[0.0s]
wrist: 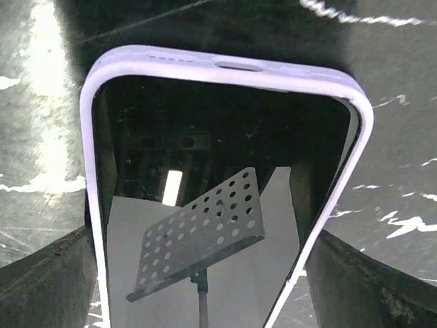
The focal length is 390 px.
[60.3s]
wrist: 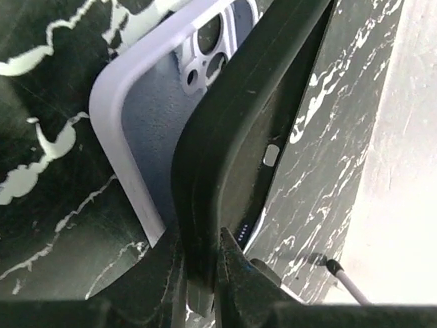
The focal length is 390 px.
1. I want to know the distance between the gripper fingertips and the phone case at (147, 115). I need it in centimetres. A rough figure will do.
5 cm
